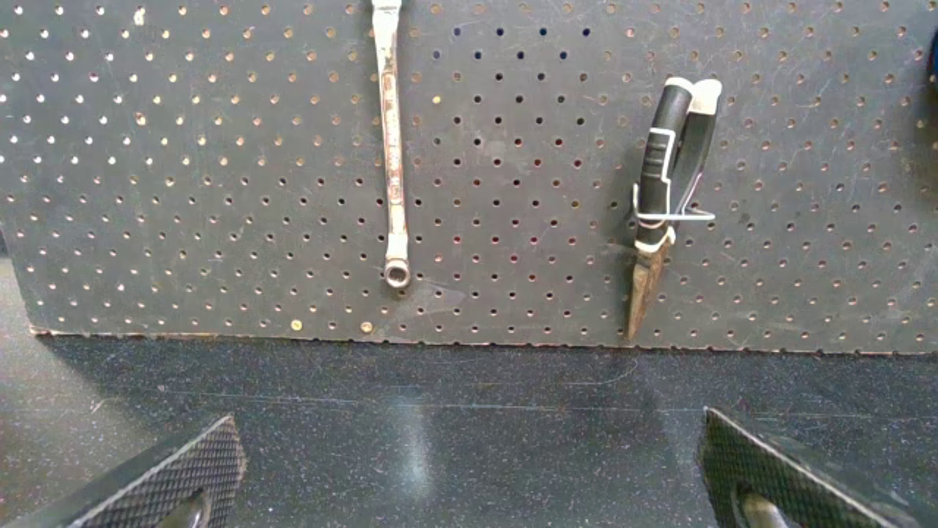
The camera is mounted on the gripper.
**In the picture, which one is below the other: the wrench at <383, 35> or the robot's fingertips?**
the robot's fingertips

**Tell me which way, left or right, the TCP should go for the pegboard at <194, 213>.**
left

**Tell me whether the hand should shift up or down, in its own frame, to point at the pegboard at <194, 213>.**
down

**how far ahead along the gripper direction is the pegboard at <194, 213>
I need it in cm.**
approximately 22.9 cm

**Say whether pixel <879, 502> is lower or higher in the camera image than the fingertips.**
lower

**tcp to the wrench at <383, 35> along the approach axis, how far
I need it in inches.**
approximately 9.2 in

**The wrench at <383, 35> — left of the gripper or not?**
yes

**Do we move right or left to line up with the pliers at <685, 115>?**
right

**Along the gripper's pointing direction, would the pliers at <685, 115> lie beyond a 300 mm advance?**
no

